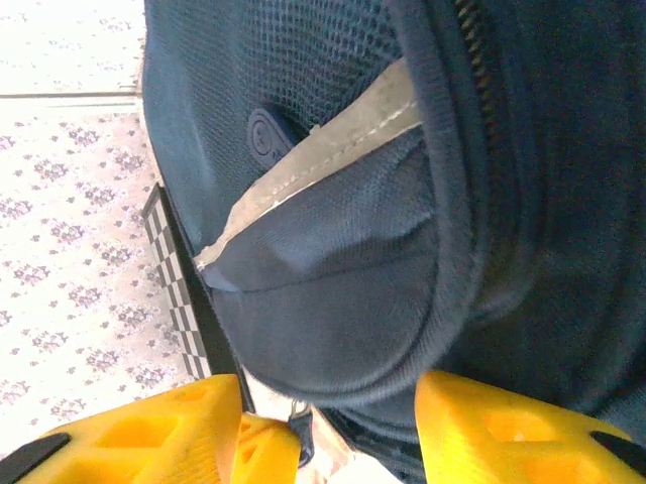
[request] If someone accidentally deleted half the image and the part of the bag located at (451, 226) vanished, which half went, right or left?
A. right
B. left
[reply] A. right
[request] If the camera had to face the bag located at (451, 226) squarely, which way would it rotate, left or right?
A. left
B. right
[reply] B. right
